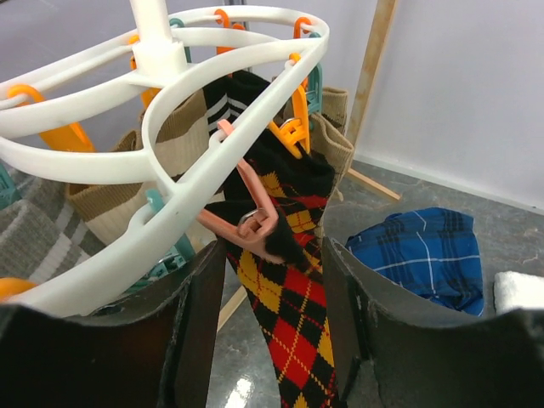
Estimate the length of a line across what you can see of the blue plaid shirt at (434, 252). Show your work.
True size: about 20.3 cm
Edge pixels: (367, 229), (481, 269)
Size in the image = sqrt((481 - 367)^2 + (269 - 229)^2) = 121 px
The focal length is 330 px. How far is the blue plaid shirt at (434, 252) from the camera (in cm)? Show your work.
Depth = focal length * true size / size in the image = 330 * 20.3 / 121 = 55.4 cm
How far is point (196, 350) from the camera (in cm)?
9.6
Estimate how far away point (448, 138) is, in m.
0.667
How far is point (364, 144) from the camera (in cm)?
76.9
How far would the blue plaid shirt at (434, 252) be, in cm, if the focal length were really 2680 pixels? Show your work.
Depth = focal length * true size / size in the image = 2680 * 20.3 / 121 = 449.6 cm
